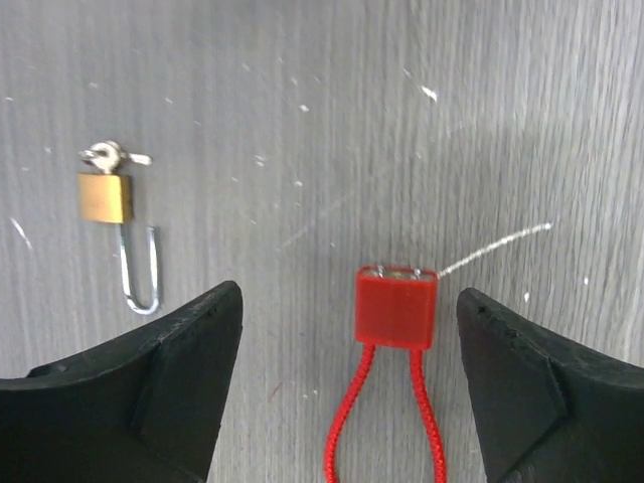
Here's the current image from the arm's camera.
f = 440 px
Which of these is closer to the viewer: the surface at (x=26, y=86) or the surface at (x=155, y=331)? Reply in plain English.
Closer: the surface at (x=155, y=331)

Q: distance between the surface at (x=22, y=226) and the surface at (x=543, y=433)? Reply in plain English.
That's roughly 0.320 metres.

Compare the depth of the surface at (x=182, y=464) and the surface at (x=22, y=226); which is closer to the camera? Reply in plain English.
The surface at (x=182, y=464) is nearer.

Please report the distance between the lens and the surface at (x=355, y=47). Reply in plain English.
Around 0.187 metres.

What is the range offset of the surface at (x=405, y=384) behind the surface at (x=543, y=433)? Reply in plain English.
I'd say 0.122 metres.

